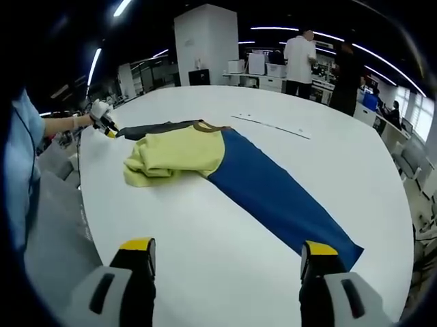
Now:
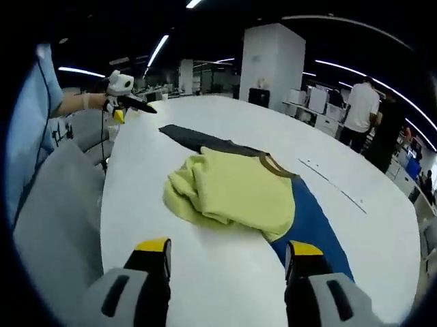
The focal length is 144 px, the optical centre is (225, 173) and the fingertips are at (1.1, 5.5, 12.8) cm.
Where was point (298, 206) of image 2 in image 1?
[228, 147]
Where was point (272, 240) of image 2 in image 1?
[207, 175]
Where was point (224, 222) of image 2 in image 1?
[168, 175]
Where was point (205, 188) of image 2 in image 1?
[148, 158]
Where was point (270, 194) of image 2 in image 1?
[202, 146]
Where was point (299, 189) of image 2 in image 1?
[229, 135]
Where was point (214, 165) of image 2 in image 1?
[156, 143]
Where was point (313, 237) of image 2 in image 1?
[246, 165]
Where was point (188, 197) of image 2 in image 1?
[140, 170]
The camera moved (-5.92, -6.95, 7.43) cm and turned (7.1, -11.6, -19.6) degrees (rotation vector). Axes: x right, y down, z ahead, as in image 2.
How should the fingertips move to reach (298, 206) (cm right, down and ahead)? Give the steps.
Same point in image 1: (228, 147)
Lens distortion: too large to triangulate
Estimated depth ≈ 25.8 cm
Right of the camera ≈ 14.6 cm
Down from the camera ≈ 6.7 cm
From the fingertips = (right, down, depth) - fingertips = (14.6, 6.7, 25.8) - (1.1, 5.5, 12.8) = (13.5, 1.2, 13.0) cm
If I closed now, would that point be between the fingertips? no
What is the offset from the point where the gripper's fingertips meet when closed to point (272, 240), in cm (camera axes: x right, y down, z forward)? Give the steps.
Same point in image 1: (207, 175)
Lens distortion: too large to triangulate
Estimated depth ≈ 20.1 cm
Right of the camera ≈ 7.4 cm
Down from the camera ≈ 10.6 cm
From the fingertips = (right, down, depth) - fingertips = (7.4, 10.6, 20.1) - (1.1, 5.5, 12.8) = (6.3, 5.1, 7.3) cm
If I closed now, would that point be between the fingertips? no
